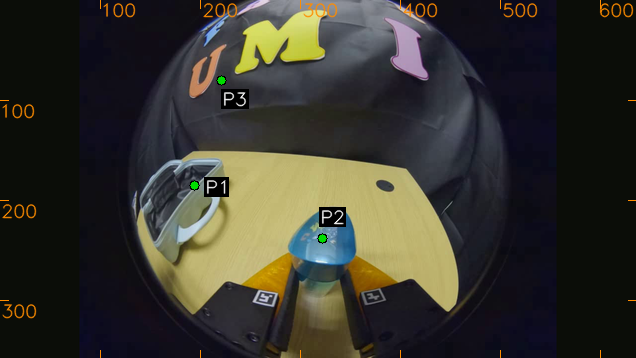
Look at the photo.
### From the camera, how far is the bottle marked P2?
approximately 8.8 cm

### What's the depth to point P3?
approximately 42.6 cm

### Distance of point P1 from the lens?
approximately 33.7 cm

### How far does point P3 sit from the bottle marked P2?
approximately 75.8 cm

